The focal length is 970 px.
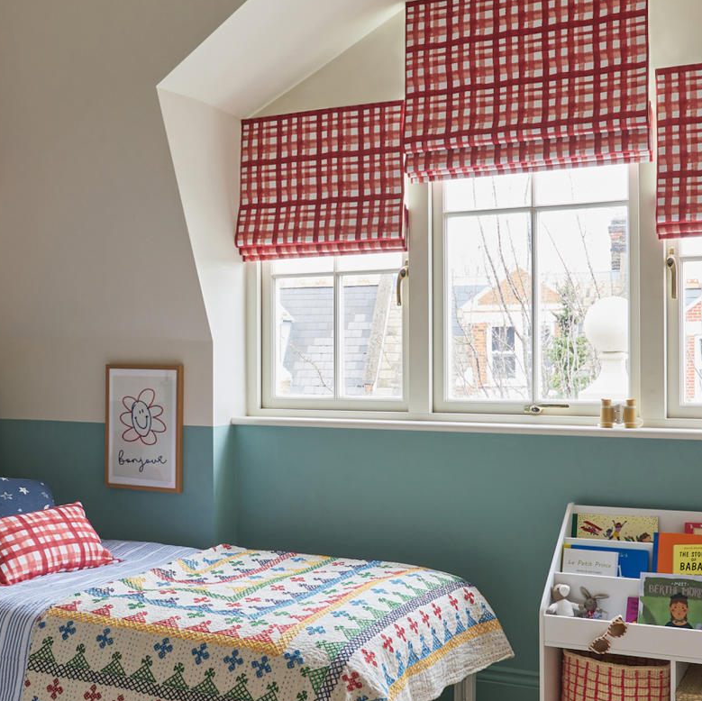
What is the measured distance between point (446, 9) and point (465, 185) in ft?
1.92

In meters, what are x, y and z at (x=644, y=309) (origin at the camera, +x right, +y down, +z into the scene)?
(0.93, -0.13, 3.15)

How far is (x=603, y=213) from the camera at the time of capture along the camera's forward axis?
3.25 metres

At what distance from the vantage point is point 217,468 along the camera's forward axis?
3574 mm

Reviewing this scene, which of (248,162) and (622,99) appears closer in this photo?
(622,99)

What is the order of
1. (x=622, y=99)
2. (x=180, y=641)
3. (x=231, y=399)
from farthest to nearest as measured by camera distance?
(x=231, y=399)
(x=622, y=99)
(x=180, y=641)

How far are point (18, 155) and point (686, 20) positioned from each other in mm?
2308

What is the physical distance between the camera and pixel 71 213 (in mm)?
3549

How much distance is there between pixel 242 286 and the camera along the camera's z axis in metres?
3.75

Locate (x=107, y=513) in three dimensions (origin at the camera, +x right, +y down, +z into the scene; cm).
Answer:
(-97, 65, 379)

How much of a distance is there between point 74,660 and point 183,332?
142cm

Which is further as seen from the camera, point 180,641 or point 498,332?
point 498,332

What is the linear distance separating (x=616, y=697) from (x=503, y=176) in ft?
5.59

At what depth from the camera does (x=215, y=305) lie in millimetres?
3563

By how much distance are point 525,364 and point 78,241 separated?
1.69m

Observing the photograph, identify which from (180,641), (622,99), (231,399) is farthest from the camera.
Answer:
(231,399)

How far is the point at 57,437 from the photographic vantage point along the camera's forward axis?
3.87 meters

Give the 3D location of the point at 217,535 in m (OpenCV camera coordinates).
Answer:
(-0.50, 0.69, 3.58)

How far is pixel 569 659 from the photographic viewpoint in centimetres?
283

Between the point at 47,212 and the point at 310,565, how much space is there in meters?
1.64

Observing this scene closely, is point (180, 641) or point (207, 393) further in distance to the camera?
point (207, 393)

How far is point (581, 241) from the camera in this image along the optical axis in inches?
129

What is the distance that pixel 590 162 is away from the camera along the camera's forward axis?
3134mm
